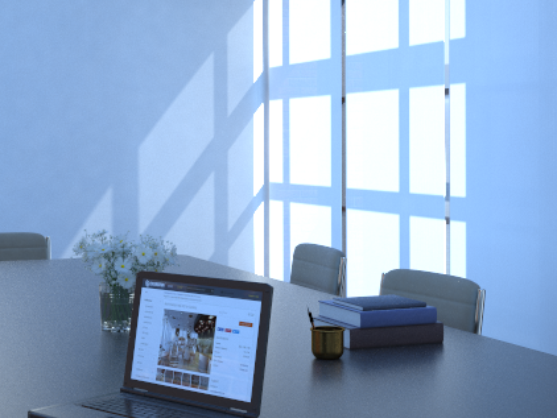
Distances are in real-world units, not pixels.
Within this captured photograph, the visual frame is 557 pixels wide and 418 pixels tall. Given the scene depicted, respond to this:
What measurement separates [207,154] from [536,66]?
3.50 metres

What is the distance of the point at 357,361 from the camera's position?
119 inches

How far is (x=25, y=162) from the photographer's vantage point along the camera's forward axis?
27.1 ft

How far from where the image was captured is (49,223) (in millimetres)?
8354

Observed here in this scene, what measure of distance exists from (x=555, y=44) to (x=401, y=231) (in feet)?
5.85

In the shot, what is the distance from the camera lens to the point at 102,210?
8505 millimetres

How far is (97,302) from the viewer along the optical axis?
411 cm

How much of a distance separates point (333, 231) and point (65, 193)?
198 cm

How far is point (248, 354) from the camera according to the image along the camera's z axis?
2361 millimetres

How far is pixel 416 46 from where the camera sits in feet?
22.5

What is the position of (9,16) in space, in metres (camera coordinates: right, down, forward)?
(-1.91, -1.37, 8.16)

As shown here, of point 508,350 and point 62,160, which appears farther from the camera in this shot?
point 62,160

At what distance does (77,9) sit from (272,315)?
5081 millimetres

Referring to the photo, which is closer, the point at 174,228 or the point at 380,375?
the point at 380,375

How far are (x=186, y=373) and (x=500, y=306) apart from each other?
396cm

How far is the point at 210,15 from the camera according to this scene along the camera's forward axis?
8761 millimetres

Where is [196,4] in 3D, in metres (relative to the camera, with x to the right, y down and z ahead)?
(-0.62, -1.54, 8.71)

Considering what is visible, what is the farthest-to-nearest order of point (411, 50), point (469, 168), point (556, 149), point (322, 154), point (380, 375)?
1. point (322, 154)
2. point (411, 50)
3. point (469, 168)
4. point (556, 149)
5. point (380, 375)

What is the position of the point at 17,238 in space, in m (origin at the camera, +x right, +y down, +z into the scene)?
(-1.31, 0.15, 5.81)

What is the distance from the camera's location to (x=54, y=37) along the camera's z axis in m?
8.29

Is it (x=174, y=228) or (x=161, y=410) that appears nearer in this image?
(x=161, y=410)

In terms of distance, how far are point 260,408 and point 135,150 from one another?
21.0 feet

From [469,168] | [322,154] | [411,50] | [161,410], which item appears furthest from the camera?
[322,154]
